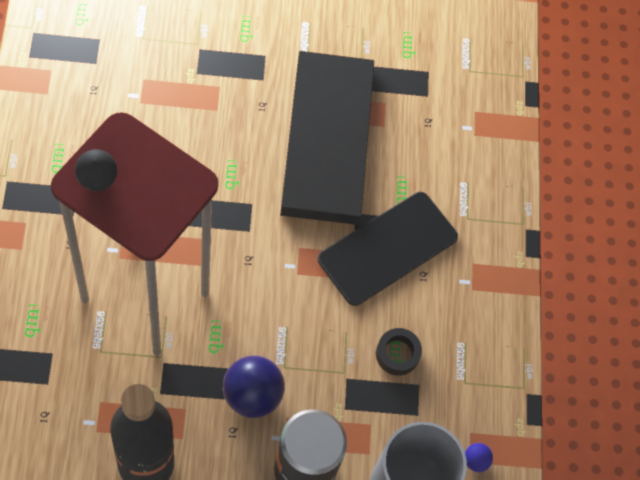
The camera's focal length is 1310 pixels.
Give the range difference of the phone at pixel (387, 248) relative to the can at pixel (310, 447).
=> About 0.22 meters
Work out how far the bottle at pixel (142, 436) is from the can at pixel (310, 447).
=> About 0.17 meters
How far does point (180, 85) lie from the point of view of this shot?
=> About 1.58 meters
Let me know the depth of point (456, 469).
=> About 1.35 meters
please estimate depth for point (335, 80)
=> About 1.57 meters
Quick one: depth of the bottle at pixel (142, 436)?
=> About 1.23 meters
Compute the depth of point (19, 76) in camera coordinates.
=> About 1.56 meters
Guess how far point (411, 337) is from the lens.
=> About 1.46 meters
